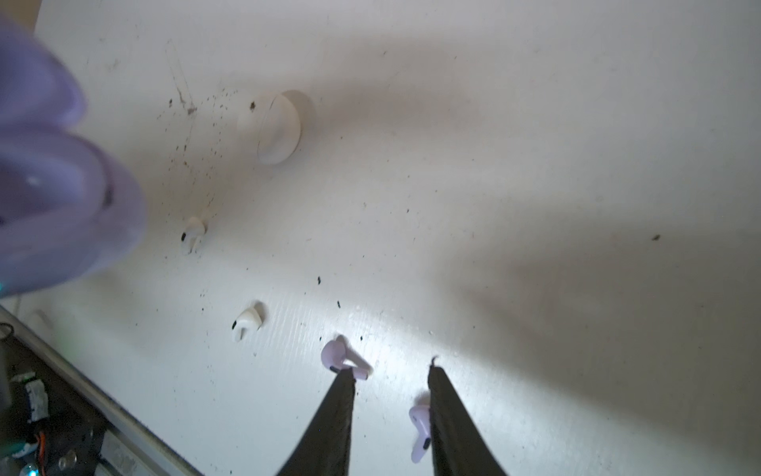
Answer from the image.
If this image were projected onto a thin screen and watched from behind the screen, would the smooth lavender earbud @ (418, 412) appear to the left or right of the white earbud @ (194, 232)?
Left.

If I nudge the white earbud @ (194, 232) horizontally to increase its separation from the gripper, does it move left or right?
Left.

Is `depth(the smooth lavender earbud @ (418, 412)) - depth(the white earbud @ (194, 232))` negative or positive?
Negative.

